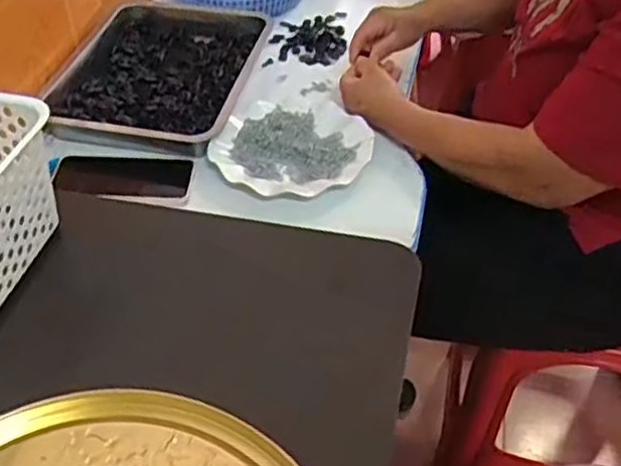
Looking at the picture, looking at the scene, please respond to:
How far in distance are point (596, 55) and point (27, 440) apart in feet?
1.878

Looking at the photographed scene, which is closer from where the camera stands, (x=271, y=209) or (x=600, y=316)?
(x=271, y=209)

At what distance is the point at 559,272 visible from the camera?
82.5 centimetres

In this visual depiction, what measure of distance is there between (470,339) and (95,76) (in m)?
0.618

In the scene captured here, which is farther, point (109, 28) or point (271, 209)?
point (109, 28)

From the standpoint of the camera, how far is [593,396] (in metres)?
1.378

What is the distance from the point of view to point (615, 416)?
54.89 inches

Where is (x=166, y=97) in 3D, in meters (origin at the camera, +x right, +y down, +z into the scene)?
(-0.191, -0.179, 0.935)

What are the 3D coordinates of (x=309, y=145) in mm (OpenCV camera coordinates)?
(-2, -105, 858)

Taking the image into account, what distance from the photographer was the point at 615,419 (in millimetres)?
1396

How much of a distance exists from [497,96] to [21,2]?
25.89 inches

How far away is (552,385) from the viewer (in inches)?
53.56

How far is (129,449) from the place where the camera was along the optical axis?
449 mm

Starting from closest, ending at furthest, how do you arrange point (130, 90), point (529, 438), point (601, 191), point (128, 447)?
1. point (128, 447)
2. point (601, 191)
3. point (130, 90)
4. point (529, 438)

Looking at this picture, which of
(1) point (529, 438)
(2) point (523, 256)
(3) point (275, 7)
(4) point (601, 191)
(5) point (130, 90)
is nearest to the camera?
(4) point (601, 191)

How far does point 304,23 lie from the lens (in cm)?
113.1

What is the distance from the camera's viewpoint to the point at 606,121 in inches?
27.38

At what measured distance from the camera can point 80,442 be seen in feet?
1.485

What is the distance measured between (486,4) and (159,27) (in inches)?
19.32

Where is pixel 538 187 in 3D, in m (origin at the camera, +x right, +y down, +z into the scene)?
(0.229, -0.046, 0.740)

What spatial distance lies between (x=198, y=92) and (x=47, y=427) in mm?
564

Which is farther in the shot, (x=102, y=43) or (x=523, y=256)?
(x=102, y=43)

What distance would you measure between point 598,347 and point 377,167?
1.217 feet
